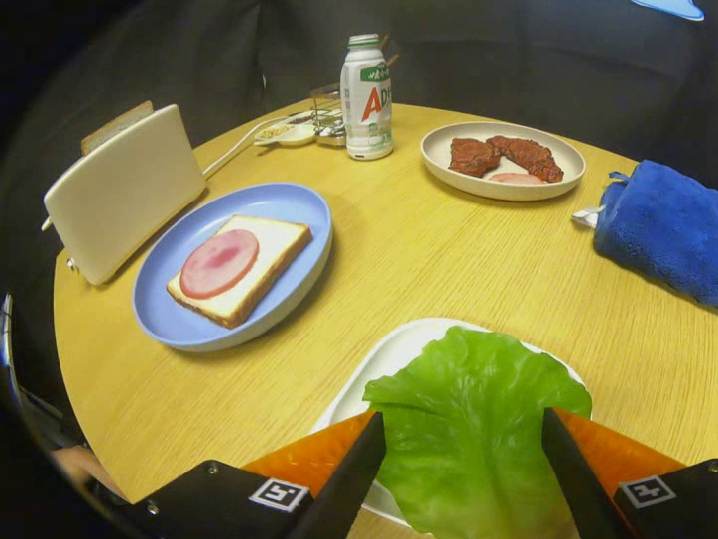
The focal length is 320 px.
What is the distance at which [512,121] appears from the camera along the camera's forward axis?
558 mm

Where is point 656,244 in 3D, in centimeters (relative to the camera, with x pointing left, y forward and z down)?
(-23.7, 18.2, -2.9)

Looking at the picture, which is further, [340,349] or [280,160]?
[280,160]

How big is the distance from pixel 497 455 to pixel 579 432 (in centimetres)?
4.3

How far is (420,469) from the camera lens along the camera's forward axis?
0.124 m

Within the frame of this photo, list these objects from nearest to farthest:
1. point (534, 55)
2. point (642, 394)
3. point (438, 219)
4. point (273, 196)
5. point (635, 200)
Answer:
point (642, 394), point (635, 200), point (438, 219), point (273, 196), point (534, 55)

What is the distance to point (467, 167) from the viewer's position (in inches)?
13.39

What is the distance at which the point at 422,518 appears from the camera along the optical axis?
104 millimetres

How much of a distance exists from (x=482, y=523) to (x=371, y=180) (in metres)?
0.388

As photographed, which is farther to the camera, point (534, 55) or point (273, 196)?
point (534, 55)

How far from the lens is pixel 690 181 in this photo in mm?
189

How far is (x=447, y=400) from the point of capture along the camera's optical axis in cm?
14.3

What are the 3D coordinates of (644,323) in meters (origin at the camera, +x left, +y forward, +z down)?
(-0.215, 0.176, 0.047)

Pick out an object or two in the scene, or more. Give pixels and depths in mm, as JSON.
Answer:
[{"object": "lettuce leaf", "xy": [469, 434], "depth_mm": 128}, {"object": "white tray", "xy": [388, 364], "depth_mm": 191}]

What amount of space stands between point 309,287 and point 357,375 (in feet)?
0.296

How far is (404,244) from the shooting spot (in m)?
0.288

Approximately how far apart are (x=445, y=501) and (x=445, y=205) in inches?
11.78

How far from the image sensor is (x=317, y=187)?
39.0 cm
